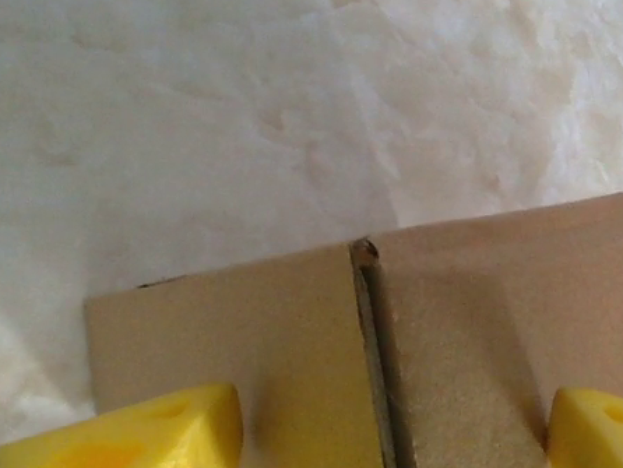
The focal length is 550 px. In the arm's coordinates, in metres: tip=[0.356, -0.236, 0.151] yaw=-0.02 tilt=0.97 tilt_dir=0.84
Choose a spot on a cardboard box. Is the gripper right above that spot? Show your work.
Cardboard box: pixel (398, 361)
Going straight down, the gripper lands at: (396, 413)
Offset right in the image: about -0.014 m
Offset up in the image: about 0.010 m
Image right, in the arm's axes = (cos(yaw), sin(yaw)) = (cos(-0.02), sin(-0.02)) = (1.000, -0.020)
Image up, in the arm's axes = (-sin(yaw), cos(yaw)) = (0.020, 1.000)
Move = offset right * image right + offset up * image up = -0.014 * (1.000, -0.020) + 0.010 * (0.020, 1.000) = (-0.014, 0.010) m
New position = tip + move = (0.356, -0.236) + (-0.014, 0.010) = (0.342, -0.226) m
Length of the move = sqrt((-0.014)^2 + 0.010^2) = 0.017 m
Lined up (within 0.02 m)? 0.017 < 0.02, so yes
